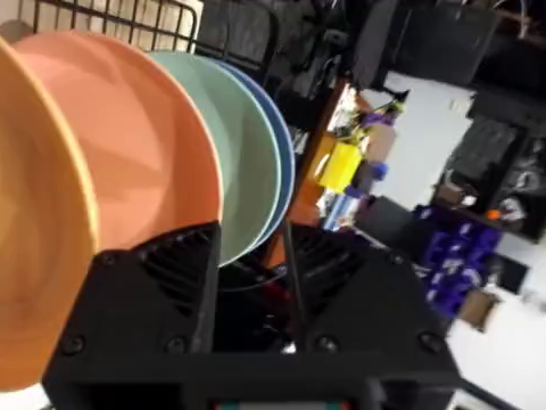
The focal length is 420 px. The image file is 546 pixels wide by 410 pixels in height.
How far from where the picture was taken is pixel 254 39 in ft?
9.964

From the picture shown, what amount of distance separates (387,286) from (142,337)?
75 millimetres

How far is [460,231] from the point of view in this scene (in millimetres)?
4550

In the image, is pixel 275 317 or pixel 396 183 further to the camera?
pixel 396 183

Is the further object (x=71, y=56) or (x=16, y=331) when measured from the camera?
(x=71, y=56)

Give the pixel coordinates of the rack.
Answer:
(106, 17)

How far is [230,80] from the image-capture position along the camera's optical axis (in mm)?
303

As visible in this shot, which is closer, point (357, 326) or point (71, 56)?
point (357, 326)

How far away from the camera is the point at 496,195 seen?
428.1 centimetres

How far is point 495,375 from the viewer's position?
4614 mm

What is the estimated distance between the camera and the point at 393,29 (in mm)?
3431

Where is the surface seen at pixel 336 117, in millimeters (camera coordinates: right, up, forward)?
(228, 318, 1528)

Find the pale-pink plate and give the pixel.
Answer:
[146,148]

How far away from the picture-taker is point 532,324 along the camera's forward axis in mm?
4432

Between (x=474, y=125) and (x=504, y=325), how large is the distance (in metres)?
2.113

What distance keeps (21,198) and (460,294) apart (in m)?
5.037

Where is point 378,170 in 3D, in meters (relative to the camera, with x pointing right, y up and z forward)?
(0.797, 0.266, 3.225)

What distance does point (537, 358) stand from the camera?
444.4 cm

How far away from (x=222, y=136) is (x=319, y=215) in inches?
66.15
